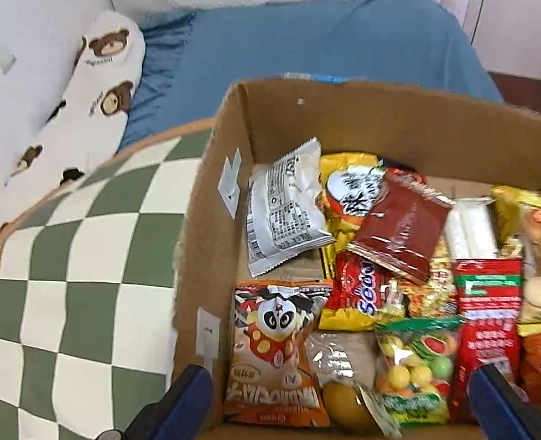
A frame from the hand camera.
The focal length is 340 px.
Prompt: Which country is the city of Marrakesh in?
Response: Marrakesh is in Morocco.

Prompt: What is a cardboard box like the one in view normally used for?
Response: It is normally used for storing or carrying things.

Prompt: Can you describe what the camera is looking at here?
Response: The camera looks down into an open box holding a mix of colourful packaged snacks. The box sits beside a checkered cloth, with blue fabric and a pale bear-patterned item in the background. Dark gripper tips show at the bottom edge of the view.

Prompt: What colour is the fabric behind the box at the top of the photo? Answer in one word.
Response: Blue

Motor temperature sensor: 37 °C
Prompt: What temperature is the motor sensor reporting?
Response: 37 °C

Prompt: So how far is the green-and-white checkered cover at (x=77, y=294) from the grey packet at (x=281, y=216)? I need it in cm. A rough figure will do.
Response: About 22cm.

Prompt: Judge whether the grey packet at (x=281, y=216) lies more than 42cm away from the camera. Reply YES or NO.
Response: NO

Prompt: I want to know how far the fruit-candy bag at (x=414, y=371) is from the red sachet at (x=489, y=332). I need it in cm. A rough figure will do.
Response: Roughly 7cm in a straight line.

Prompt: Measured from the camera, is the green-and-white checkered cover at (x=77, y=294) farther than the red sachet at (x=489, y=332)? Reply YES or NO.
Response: YES

